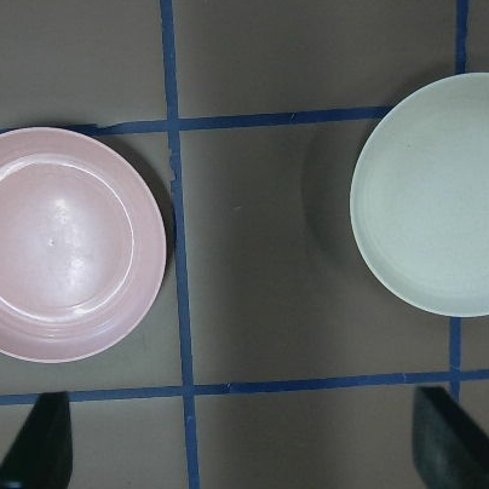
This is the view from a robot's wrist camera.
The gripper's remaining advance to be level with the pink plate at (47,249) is 33.0 centimetres.
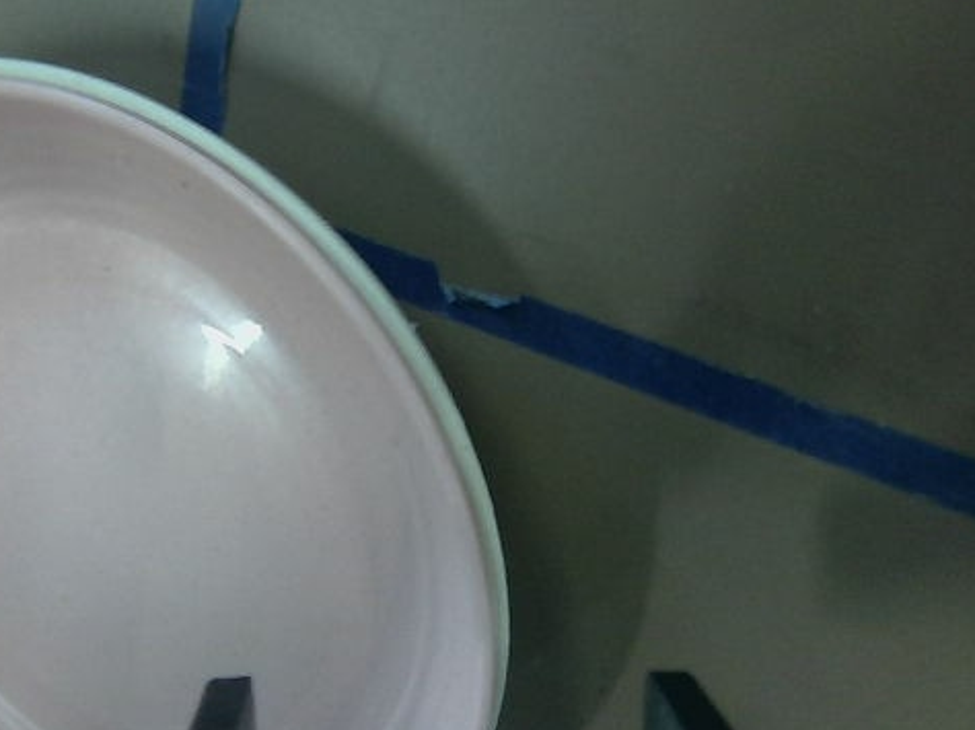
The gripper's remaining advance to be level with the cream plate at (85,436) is 6.7 centimetres.
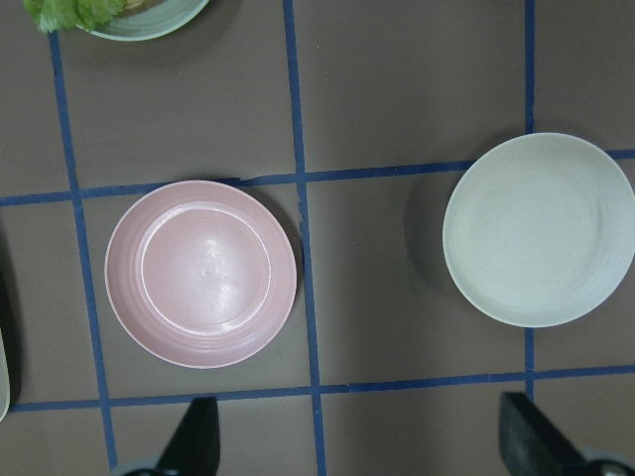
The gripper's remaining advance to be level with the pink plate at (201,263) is 34.2 centimetres.
